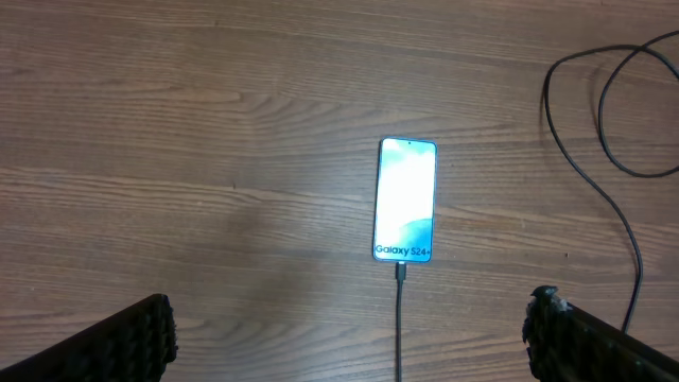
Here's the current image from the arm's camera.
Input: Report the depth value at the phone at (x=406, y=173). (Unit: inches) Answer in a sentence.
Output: Along the camera's viewing axis, the phone at (x=406, y=173) is 18 inches out.
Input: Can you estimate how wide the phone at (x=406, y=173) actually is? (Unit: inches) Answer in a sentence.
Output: A gripper closing on the phone at (x=406, y=173) needs an opening of about 3 inches.
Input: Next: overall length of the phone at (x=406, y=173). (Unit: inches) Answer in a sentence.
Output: Based on the photo, the length of the phone at (x=406, y=173) is estimated at 6 inches.
